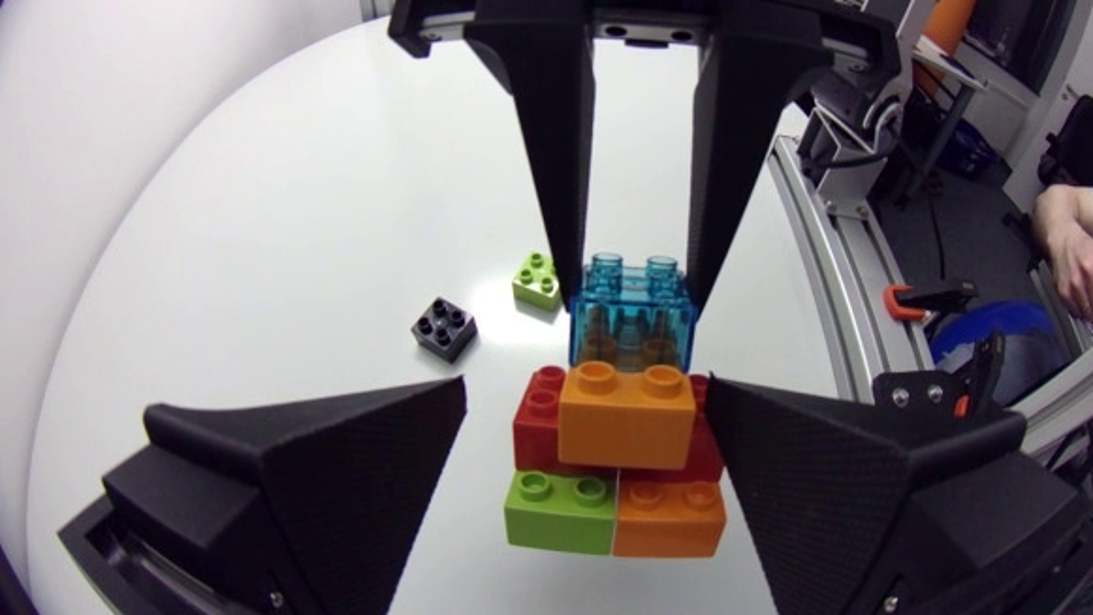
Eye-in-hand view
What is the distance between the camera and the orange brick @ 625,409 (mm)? Approximately 91 millimeters.
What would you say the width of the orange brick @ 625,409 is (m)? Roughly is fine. Approximately 0.03 meters.
